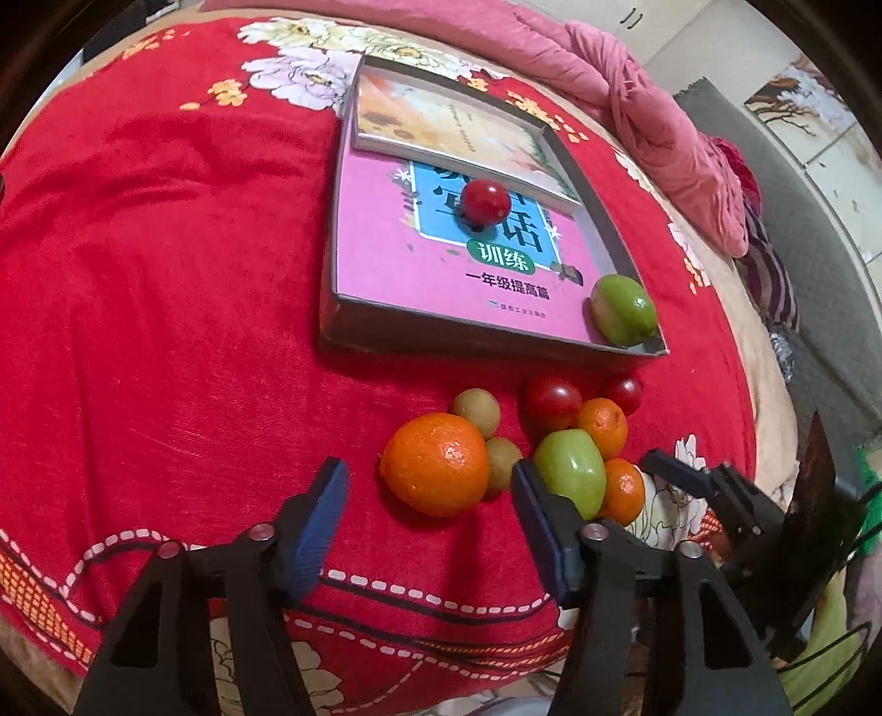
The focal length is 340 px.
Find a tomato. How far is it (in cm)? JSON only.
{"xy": [552, 401], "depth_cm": 16.3}
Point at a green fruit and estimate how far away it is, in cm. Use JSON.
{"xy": [568, 458], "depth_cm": 15.2}
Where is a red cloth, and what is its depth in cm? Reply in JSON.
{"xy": [172, 396], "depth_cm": 10.2}
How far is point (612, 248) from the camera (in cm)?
24.6
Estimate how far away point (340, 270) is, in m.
0.148
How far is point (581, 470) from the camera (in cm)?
14.9
